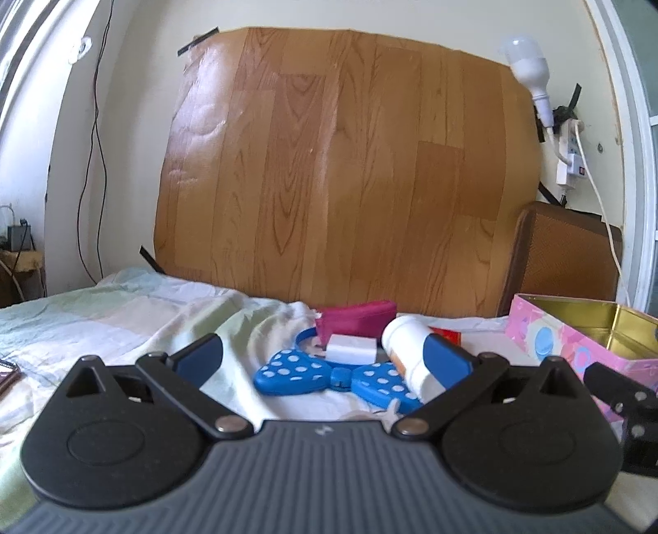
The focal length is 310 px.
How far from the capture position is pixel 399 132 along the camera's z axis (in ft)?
1.638

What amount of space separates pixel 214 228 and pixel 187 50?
17.26 inches

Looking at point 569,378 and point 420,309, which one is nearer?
point 569,378

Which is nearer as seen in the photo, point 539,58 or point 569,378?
point 569,378

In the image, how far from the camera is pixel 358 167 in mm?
515

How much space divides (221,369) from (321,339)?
14.1 cm

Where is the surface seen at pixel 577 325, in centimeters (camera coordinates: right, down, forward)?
(51.1, 12.2, 44.5)

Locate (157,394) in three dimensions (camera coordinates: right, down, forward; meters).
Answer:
(-0.047, 0.037, 0.073)

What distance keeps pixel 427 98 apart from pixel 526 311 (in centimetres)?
41.0

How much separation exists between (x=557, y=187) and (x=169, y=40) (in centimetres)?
95.2

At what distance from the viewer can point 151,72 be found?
54.5cm

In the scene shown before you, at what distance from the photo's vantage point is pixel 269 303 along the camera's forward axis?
0.525 m

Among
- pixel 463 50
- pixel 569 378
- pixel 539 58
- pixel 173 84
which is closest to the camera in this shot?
pixel 569 378

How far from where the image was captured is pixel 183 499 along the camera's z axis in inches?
1.33

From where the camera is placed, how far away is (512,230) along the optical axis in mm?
514

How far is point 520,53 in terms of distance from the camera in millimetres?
354

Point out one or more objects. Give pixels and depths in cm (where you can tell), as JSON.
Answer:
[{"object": "pink tin", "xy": [584, 341]}, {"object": "white block", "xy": [351, 348], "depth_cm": 32.7}, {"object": "wood-pattern sheet", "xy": [349, 164], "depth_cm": 51.7}, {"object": "white bottle", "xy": [409, 349], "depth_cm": 25.8}, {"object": "magenta pouch", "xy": [355, 320], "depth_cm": 37.1}, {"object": "power strip", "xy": [570, 152], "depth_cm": 44.3}]

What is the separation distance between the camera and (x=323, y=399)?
0.850 ft
